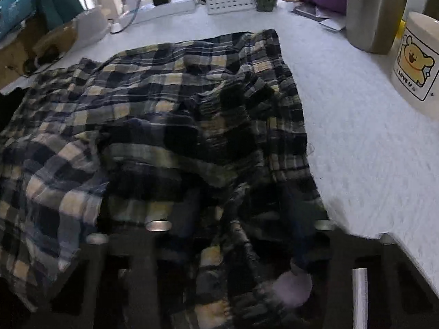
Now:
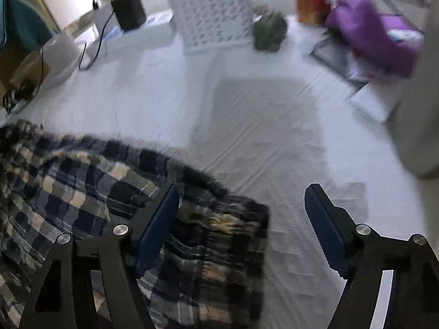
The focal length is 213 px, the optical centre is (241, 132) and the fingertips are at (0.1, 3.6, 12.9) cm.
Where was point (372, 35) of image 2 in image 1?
out of view
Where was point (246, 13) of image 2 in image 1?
out of view
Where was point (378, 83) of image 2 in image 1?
[335, 18]
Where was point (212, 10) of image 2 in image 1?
out of view
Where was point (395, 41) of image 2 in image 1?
out of view
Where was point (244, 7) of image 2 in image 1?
out of view
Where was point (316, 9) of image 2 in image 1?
out of view
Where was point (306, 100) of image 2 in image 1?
[293, 26]
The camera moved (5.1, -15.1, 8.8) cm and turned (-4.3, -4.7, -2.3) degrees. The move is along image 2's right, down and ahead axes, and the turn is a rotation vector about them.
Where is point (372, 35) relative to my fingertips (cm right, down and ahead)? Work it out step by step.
Same point in image 1: out of view, so can't triangulate
Estimated depth ≈ 15.2 cm
Right of the camera ≈ 11.9 cm
Down from the camera ≈ -8.9 cm
From the fingertips = (right, down, depth) − fingertips = (11.9, -8.9, 15.2) − (0.1, 3.6, 12.9) = (11.8, -12.5, 2.3) cm
Between the fingers? no
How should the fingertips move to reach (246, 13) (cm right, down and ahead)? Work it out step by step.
Same point in image 1: out of view, so can't triangulate
Estimated depth ≈ 21.6 cm
Right of the camera ≈ 0.5 cm
Down from the camera ≈ -13.6 cm
From the fingertips = (right, down, depth) − fingertips = (0.5, -13.6, 21.6) − (0.1, 3.6, 12.9) = (0.4, -17.2, 8.7) cm
Between the fingers? no
